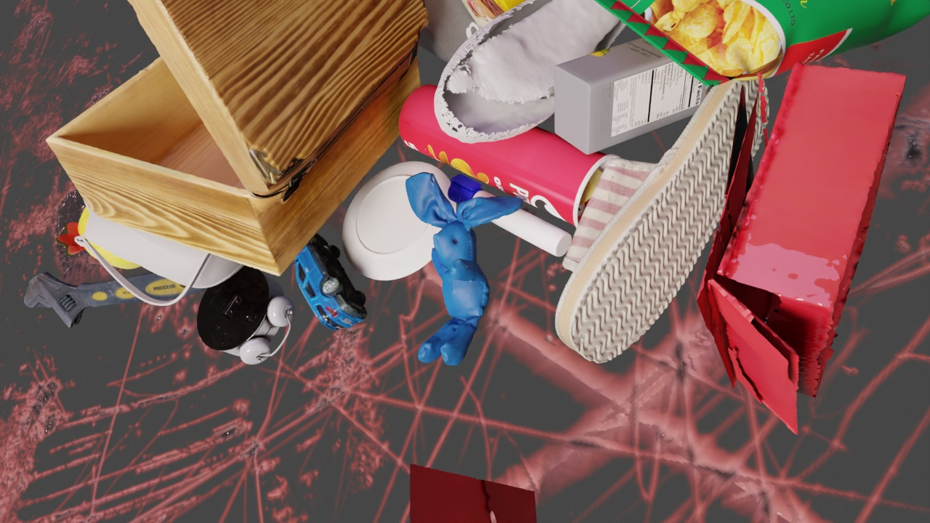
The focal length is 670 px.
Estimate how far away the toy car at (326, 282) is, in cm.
66.5
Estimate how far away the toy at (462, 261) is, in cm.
58.7
